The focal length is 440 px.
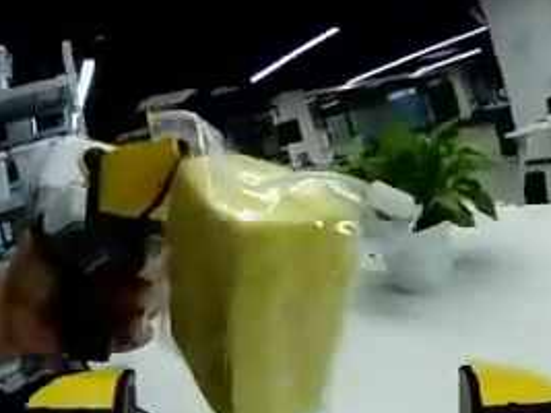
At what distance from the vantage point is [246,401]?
0.126m

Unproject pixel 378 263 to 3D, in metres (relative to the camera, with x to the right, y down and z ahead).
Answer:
(0.256, 0.143, 1.061)

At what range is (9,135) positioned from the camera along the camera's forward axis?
9.062 feet

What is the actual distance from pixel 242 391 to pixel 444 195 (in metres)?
0.679

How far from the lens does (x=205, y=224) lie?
13.0 cm

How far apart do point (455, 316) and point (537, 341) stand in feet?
0.572

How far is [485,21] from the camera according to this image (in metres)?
4.485

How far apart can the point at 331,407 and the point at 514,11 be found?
203.67 inches

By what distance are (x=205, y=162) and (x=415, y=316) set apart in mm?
648

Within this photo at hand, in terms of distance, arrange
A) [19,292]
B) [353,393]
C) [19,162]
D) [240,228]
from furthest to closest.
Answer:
[19,162] → [353,393] → [19,292] → [240,228]

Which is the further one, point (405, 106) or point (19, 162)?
point (405, 106)

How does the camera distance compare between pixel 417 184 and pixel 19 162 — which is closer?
pixel 417 184

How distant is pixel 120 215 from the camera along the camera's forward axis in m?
0.185

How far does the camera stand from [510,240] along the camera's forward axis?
0.876 m

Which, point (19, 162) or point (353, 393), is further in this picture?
point (19, 162)

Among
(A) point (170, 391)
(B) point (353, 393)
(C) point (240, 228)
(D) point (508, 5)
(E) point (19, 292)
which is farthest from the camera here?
(D) point (508, 5)

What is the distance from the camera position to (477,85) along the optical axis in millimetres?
4901

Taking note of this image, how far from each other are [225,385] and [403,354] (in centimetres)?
54.1

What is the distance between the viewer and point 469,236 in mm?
1020

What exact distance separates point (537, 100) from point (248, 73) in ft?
11.338

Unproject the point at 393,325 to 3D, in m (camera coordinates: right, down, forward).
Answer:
(0.197, 0.203, 0.701)

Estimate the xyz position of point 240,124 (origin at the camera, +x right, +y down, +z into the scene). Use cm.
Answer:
(-42.1, -96.7, 511.1)

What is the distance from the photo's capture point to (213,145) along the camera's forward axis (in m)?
0.163
